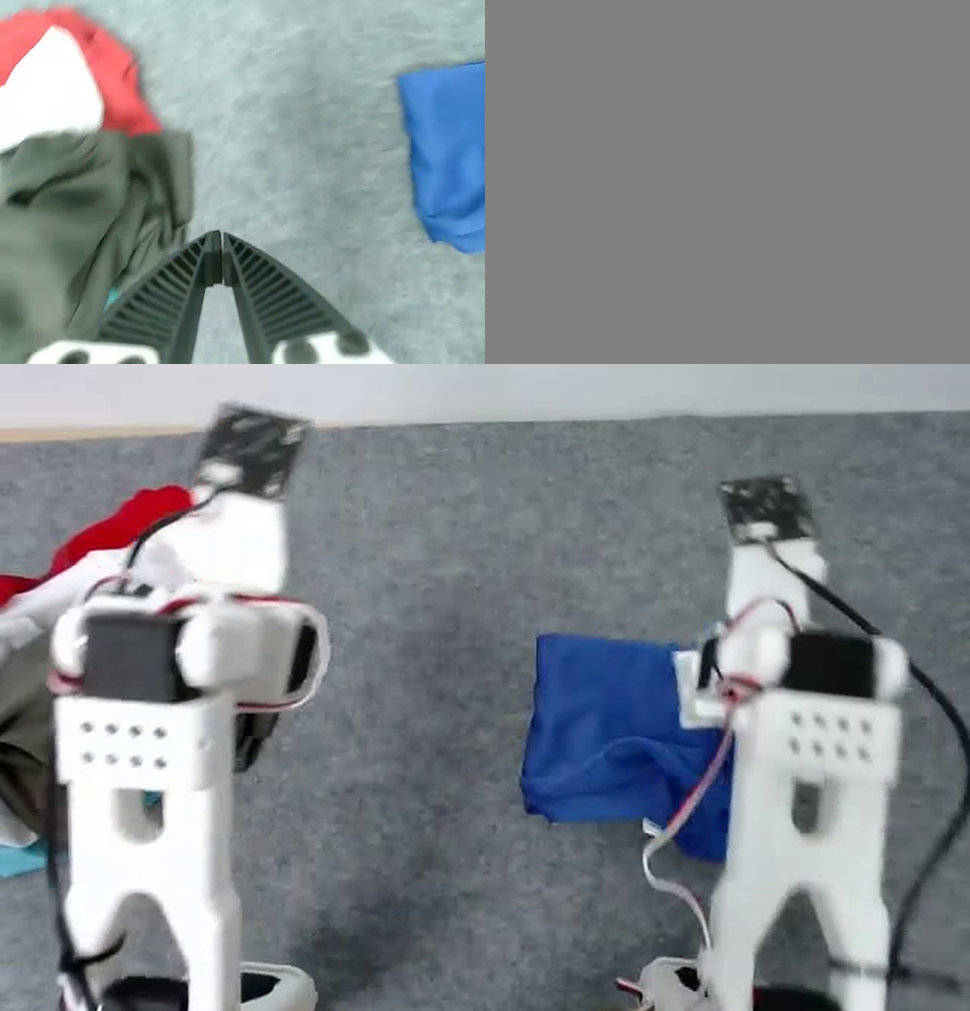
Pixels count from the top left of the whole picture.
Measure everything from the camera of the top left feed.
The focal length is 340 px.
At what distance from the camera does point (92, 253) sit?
0.211 m

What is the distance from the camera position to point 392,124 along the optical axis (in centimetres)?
29.9

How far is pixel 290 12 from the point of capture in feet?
1.041

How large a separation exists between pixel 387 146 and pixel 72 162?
0.247 metres

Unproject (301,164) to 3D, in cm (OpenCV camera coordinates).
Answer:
(5.3, -1.6, 30.0)

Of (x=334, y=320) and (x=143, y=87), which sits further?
(x=143, y=87)

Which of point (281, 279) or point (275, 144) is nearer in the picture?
point (281, 279)

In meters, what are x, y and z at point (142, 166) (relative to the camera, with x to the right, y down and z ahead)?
(-0.078, -0.013, 0.268)

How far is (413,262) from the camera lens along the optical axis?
286 mm

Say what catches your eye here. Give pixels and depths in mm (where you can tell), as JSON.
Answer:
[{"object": "red shirt", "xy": [122, 91], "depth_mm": 296}, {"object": "teal shirt", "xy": [112, 298]}, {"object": "dark shirt", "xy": [76, 197], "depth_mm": 207}, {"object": "white shirt", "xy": [50, 84], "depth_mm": 273}]

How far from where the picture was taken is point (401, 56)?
1.003 feet

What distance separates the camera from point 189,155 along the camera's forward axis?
0.304m

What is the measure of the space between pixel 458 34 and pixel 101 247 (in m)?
0.345

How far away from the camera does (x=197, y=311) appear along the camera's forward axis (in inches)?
4.14

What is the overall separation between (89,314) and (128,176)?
0.098 m

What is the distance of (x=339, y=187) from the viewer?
296mm

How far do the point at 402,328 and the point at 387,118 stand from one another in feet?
0.579

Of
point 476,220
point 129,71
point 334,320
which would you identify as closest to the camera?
point 334,320
